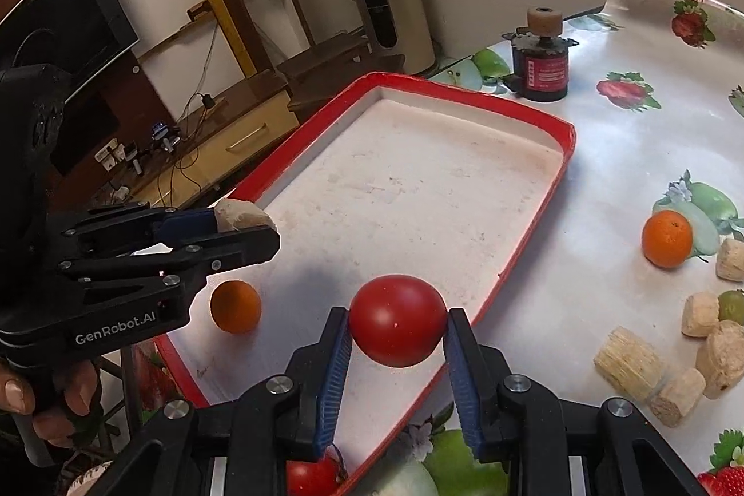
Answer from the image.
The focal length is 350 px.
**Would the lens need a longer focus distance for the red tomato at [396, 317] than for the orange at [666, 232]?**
no

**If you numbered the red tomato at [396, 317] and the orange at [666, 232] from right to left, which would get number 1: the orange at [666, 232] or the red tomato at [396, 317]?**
the orange

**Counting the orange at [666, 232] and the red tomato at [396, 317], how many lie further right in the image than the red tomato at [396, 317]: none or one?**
one

